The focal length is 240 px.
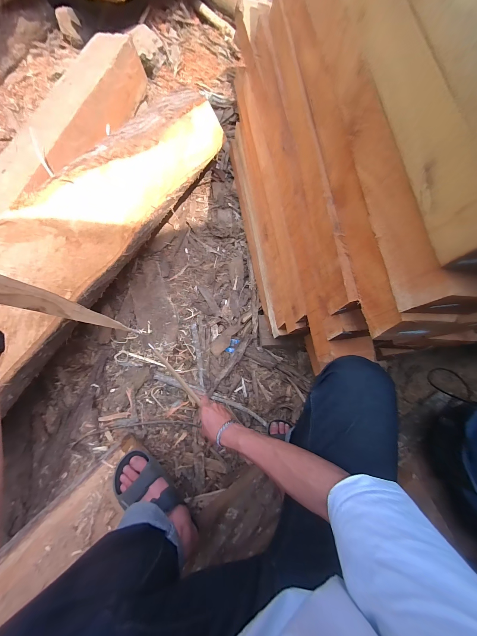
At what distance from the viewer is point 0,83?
1.107m

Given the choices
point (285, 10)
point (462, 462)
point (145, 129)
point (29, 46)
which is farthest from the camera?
point (29, 46)

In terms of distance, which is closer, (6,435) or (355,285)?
(355,285)

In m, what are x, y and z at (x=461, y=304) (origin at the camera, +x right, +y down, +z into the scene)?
(0.268, -0.017, 0.288)

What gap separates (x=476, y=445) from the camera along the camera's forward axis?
27.11 inches

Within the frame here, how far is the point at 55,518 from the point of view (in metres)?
0.543

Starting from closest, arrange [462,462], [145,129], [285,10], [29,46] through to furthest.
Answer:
1. [285,10]
2. [462,462]
3. [145,129]
4. [29,46]

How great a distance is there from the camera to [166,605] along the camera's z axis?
288 millimetres

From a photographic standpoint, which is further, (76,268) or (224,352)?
(224,352)

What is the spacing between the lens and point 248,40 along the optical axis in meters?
0.834

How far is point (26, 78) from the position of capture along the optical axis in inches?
45.28

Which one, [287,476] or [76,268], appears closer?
[287,476]

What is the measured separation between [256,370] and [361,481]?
1.923ft

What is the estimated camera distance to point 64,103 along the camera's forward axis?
0.931 m

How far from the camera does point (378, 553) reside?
240 mm

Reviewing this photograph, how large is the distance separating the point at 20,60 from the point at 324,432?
202.9cm

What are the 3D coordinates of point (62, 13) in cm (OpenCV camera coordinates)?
(-88.3, -152.7, 119.9)

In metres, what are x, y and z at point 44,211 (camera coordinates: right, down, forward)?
(-0.513, -0.282, 0.631)

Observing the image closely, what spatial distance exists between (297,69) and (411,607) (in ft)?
2.966

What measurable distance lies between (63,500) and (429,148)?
932mm

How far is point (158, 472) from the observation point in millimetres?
582

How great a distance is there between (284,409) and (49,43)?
6.966ft

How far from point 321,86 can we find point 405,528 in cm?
74.5
